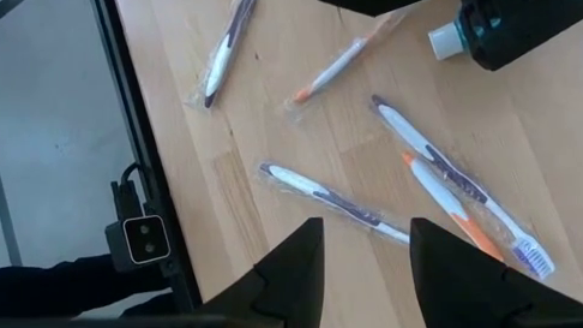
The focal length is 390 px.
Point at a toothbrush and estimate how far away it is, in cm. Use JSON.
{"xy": [530, 254], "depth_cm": 27.9}
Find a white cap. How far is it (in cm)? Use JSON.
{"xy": [445, 37], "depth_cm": 28.8}
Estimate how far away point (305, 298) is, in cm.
7.2
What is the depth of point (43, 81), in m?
1.670
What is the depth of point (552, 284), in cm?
27.7
